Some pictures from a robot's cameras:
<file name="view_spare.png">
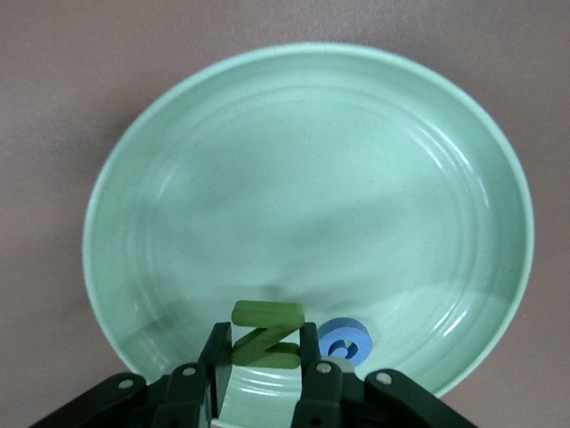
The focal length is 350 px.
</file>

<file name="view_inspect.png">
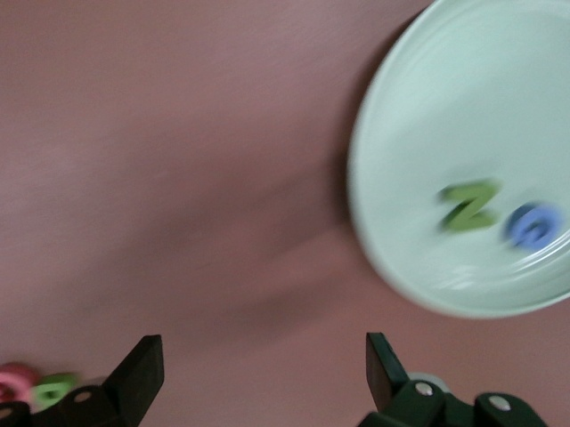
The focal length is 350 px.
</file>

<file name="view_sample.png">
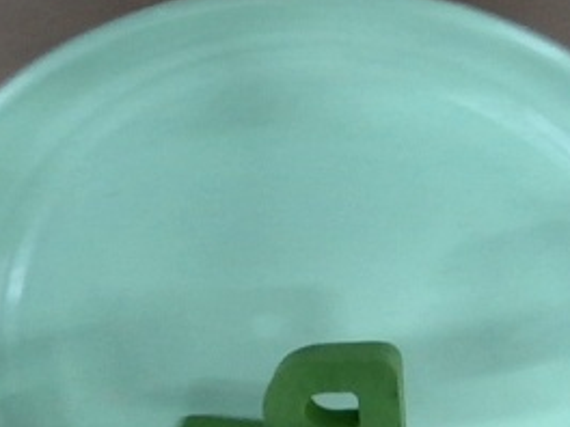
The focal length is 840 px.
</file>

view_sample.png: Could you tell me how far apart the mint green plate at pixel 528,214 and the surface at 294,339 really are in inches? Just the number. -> 2.5
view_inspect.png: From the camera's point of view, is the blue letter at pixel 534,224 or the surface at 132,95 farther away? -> blue letter at pixel 534,224
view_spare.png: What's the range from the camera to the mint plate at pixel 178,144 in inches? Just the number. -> 5.8
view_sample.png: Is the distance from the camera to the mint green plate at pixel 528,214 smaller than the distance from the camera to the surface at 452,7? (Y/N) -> N
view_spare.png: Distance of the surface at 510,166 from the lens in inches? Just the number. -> 5.3
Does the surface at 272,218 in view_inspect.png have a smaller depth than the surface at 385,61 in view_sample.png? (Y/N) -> N
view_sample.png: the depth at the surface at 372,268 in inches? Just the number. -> 7.7
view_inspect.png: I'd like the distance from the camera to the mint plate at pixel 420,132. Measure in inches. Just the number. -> 7.9
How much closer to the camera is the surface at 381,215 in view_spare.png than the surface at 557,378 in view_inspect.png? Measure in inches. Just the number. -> 4.2
